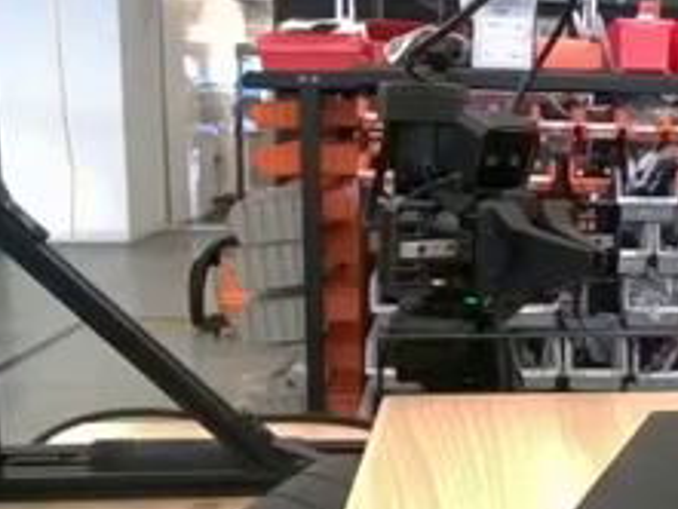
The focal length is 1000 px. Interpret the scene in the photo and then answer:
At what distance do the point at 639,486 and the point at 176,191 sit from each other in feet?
18.457

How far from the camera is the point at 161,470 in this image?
781 millimetres

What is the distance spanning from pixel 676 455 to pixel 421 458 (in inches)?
13.40

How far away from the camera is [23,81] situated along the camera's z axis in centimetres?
553.2

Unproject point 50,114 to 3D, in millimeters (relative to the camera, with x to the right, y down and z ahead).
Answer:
(-1389, -699, 5519)

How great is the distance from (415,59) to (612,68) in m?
0.440

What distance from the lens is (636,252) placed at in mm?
2078

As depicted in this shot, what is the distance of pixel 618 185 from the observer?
2114 millimetres

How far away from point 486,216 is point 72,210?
16.771 ft

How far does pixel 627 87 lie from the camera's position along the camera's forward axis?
2.106 metres

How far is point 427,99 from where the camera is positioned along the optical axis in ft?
2.249

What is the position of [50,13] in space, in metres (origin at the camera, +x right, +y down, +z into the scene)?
(-1.379, -1.201, 5.486)

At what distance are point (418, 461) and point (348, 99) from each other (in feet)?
7.273

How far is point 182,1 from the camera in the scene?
5.532 meters

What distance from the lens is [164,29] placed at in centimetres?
559.1

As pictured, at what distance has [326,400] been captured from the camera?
2682mm

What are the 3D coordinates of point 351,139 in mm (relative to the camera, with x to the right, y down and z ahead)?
(43, -289, 2578)
